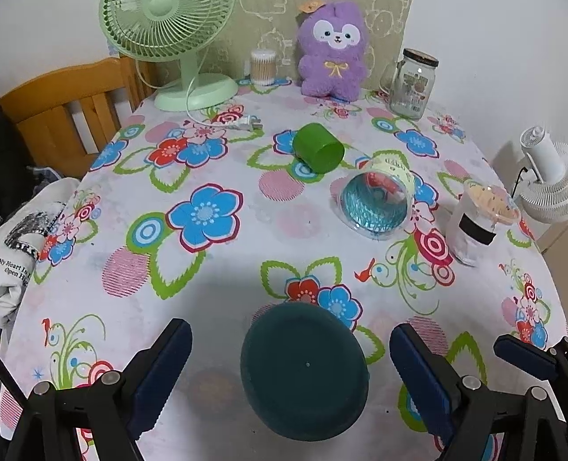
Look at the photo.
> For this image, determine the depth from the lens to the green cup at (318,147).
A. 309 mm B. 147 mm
A.
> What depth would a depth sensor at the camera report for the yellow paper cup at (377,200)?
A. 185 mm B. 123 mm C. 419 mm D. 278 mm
D.
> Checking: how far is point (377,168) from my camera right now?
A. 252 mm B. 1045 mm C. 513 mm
A.
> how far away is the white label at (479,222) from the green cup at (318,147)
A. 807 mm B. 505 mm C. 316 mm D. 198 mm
D.
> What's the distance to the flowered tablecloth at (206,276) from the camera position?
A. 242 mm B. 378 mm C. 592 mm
A.
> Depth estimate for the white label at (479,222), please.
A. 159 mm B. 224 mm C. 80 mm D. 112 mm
B.
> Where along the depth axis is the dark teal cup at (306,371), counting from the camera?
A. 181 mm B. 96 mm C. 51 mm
B.
